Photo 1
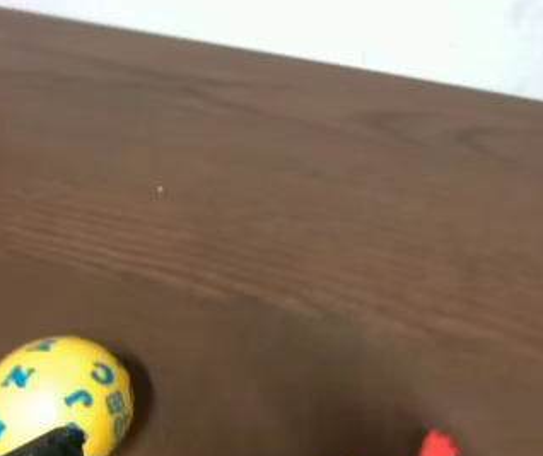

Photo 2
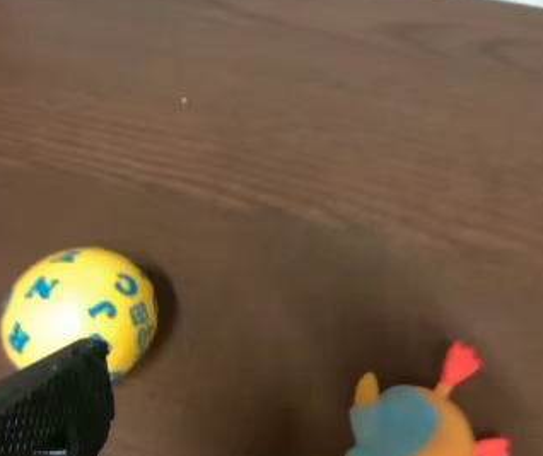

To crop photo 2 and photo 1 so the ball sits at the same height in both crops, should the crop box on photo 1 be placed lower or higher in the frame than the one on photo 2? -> lower
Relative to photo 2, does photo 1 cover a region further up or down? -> up
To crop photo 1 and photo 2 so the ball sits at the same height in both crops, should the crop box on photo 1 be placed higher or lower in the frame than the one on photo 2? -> lower
